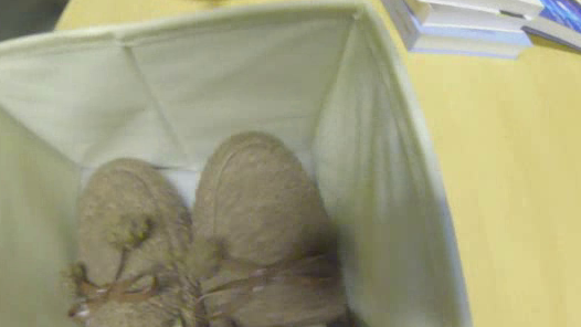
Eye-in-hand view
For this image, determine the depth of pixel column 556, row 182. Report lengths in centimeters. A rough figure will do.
approximately 30 cm
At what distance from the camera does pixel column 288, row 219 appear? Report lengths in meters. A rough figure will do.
approximately 0.19 m
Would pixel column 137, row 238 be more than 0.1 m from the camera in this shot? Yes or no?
yes
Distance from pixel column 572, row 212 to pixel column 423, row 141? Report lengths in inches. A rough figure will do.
approximately 12 in
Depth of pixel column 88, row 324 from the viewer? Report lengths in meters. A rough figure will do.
approximately 0.16 m
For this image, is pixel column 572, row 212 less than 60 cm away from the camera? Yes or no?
yes
